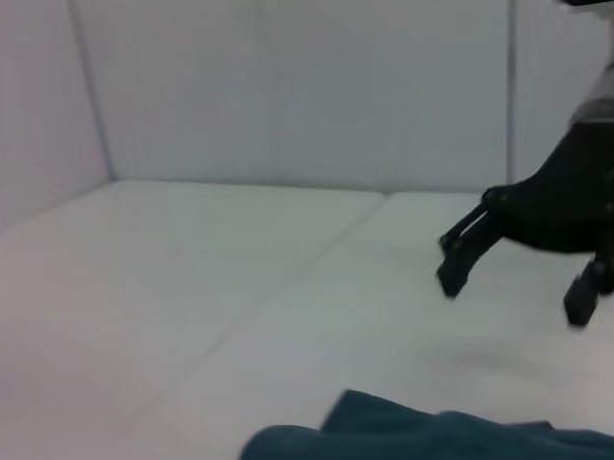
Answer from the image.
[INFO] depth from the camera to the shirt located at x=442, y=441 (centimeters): 43
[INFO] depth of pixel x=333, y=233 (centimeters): 86
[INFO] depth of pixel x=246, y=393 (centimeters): 54
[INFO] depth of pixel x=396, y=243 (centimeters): 80
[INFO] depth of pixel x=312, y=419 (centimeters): 50
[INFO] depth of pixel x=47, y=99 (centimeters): 112
